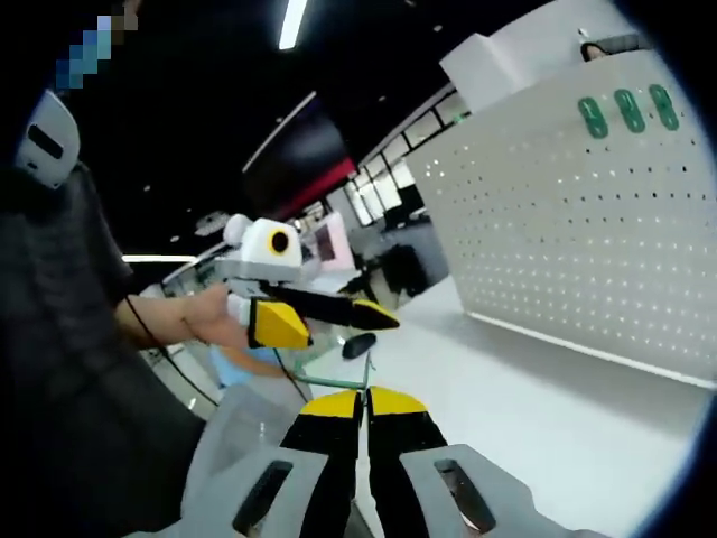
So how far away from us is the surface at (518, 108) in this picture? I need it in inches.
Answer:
Approx. 7.2 in.
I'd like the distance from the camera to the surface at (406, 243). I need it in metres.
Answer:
Approx. 2.720 m.
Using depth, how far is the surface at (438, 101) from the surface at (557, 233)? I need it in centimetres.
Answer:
Approx. 405.7 cm.
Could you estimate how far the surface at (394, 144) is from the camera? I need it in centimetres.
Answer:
Approx. 442.9 cm.
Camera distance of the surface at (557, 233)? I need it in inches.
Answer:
Approx. 8.9 in.
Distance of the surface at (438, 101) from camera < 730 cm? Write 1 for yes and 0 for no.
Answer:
1
